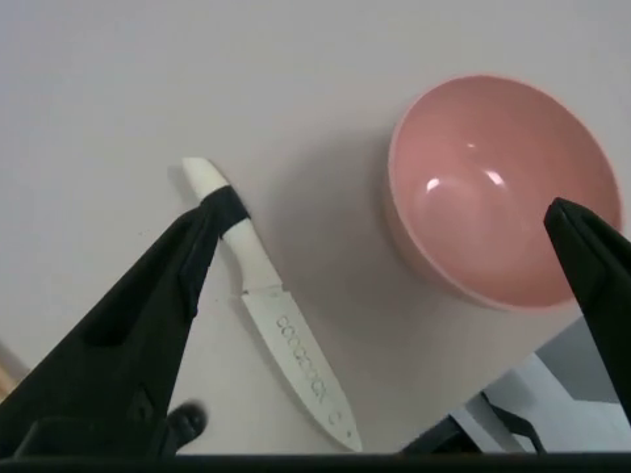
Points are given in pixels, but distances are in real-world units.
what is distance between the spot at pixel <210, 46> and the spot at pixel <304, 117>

around 0.090 meters

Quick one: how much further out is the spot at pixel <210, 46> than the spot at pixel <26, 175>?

around 0.049 meters

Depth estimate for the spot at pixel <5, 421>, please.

around 0.069 meters

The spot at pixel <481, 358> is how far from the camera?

around 0.287 meters

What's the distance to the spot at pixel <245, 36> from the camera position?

around 0.345 meters

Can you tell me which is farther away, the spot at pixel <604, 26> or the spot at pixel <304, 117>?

the spot at pixel <604, 26>

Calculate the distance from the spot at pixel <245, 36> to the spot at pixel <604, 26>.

around 0.360 meters

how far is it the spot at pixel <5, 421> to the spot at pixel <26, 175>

around 0.266 meters

